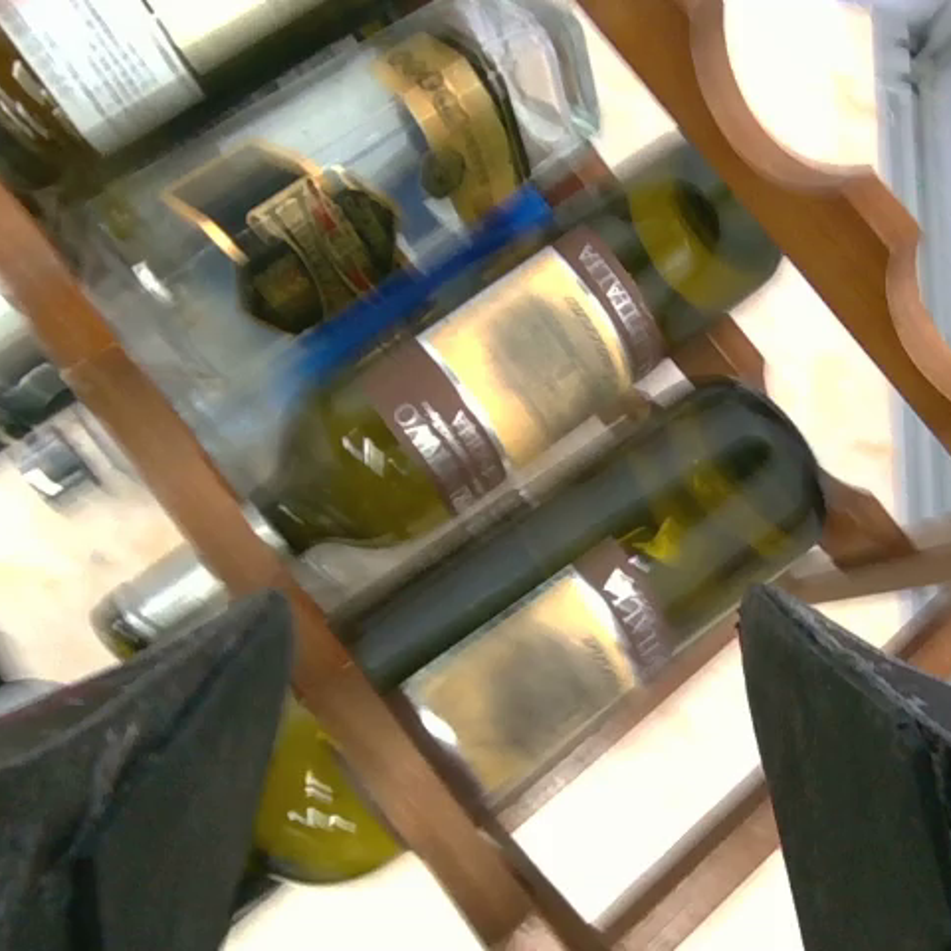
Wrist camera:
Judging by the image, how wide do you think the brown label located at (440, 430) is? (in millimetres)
~27 mm
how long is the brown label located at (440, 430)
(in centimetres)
~6.1 cm
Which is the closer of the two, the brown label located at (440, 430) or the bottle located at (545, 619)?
the bottle
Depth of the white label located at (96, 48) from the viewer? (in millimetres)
~298 mm
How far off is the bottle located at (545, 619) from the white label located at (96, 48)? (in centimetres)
~25.6 cm
